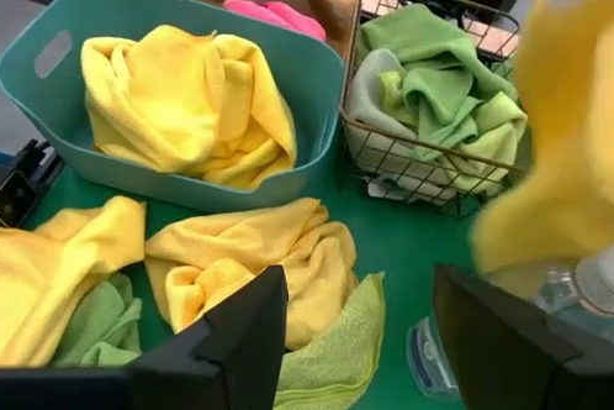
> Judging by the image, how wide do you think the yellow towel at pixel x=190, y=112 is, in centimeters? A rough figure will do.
~18 centimeters
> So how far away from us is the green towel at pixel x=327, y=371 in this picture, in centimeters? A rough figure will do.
~32 centimeters
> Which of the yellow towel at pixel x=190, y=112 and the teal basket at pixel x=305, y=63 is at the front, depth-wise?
the yellow towel
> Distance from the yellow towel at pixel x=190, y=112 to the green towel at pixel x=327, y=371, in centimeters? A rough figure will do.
~25 centimeters
